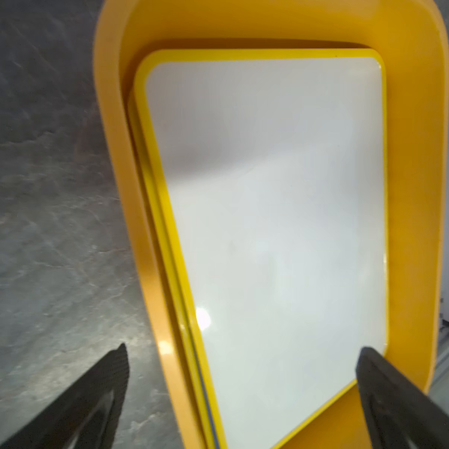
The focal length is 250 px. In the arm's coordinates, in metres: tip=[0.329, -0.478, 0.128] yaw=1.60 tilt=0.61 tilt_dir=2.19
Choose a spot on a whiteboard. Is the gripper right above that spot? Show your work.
Whiteboard: at (268, 130)
Spot straight below the gripper: (179, 296)
Error right in the image: about 0.059 m
Error up in the image: about 0.093 m
Image right, in the arm's axes = (cos(yaw), sin(yaw)) = (cos(1.60), sin(1.60)) = (-0.029, 1.000)
Image up, in the arm's axes = (-sin(yaw), cos(yaw)) = (-1.000, -0.029)
Move = error right * image right + error up * image up = 0.059 * (-0.029, 1.000) + 0.093 * (-1.000, -0.029) = (-0.095, 0.056) m
New position = tip + move = (0.329, -0.478) + (-0.095, 0.056) = (0.234, -0.422) m
Length of the move = sqrt((-0.095)^2 + 0.056^2) = 0.110 m
Lined up (within 0.02 m)? 0.110 >= 0.02, so no
